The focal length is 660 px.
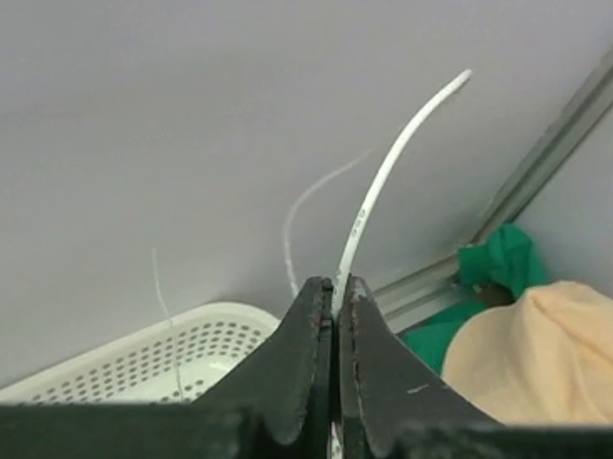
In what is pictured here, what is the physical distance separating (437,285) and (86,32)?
59.8cm

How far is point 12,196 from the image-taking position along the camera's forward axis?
356mm

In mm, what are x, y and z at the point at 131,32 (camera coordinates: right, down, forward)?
(-81, -91, 303)

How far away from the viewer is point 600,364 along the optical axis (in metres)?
0.574

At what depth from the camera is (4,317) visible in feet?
1.488

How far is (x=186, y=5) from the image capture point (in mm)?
305

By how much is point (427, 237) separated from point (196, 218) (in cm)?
37.0

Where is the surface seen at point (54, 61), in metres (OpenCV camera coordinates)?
(-0.113, -0.076, 0.295)

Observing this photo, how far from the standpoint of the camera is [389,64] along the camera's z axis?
0.428m

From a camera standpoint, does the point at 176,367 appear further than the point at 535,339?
Yes

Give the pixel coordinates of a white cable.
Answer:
(376, 186)

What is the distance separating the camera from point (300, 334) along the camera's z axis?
0.353 ft

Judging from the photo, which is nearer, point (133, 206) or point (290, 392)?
point (290, 392)

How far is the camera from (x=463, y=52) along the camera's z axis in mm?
461

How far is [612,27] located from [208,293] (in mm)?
424

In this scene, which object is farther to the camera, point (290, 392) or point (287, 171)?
point (287, 171)

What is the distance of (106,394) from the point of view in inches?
23.52

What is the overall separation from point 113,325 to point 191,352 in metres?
0.103
